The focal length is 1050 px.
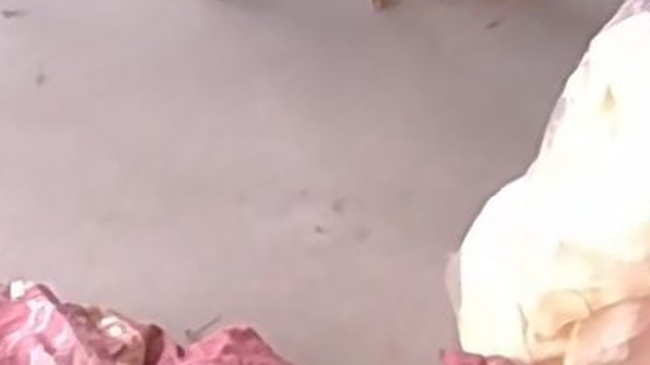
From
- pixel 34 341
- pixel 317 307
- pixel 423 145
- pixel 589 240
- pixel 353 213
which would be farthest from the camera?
pixel 423 145

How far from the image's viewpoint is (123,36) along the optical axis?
4.862 ft

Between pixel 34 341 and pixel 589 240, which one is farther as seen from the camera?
pixel 589 240

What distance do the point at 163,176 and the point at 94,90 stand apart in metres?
0.201

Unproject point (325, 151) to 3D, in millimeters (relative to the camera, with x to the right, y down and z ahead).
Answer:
(1, -39, 1337)

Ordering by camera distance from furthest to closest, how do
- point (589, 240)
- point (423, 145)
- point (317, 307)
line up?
point (423, 145) → point (317, 307) → point (589, 240)

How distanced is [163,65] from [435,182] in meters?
0.403

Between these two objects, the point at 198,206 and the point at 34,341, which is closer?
the point at 34,341

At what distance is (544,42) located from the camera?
166.5 cm

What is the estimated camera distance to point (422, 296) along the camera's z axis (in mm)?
1180

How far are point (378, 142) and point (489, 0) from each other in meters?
0.423

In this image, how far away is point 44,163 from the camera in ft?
4.091

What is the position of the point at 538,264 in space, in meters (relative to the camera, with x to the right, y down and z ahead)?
(0.190, 0.073, 0.962)

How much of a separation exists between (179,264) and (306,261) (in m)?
0.146

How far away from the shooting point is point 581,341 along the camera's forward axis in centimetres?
93.7

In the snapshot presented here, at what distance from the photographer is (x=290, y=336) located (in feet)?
3.643

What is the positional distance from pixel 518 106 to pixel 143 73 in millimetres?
559

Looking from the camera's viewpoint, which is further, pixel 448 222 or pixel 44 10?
pixel 44 10

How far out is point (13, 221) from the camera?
117.7 centimetres

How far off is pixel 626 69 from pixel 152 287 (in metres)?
0.535

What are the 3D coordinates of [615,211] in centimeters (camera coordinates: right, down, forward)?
(23.8, 2.3, 88.5)

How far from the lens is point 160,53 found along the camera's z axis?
1.453m

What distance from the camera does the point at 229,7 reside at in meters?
1.576
